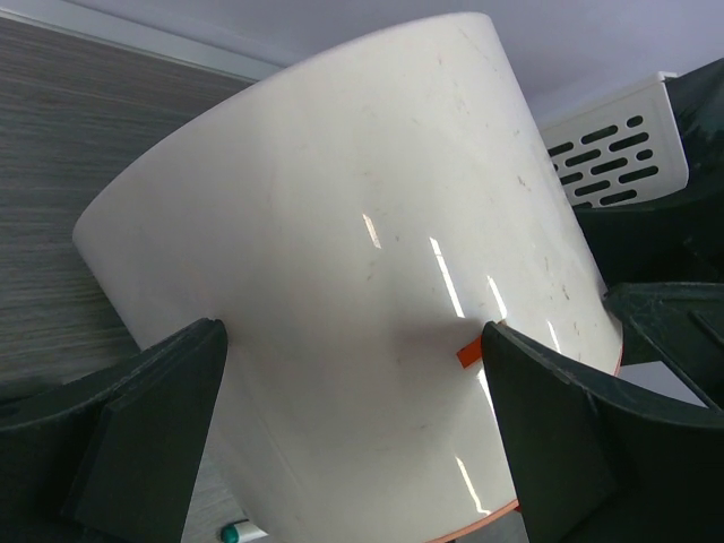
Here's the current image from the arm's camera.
How far off is the spot at (233, 362) from the spot at (627, 264)? (in centimetres) Approximately 26.3 centimetres.
Is it the case that the spot at (508, 83) lies farther from the camera than the spot at (80, 365)? no
what is distance between the spot at (678, 342) and the spot at (197, 315)
(in centimetres) Approximately 20.9 centimetres.
Distance from the spot at (197, 35) to the spot at (508, 83)? (in centimetres) That's roughly 31.3 centimetres.
I'd like the distance from the camera to the spot at (233, 362). (in centimetres) It's 15.6 centimetres away.
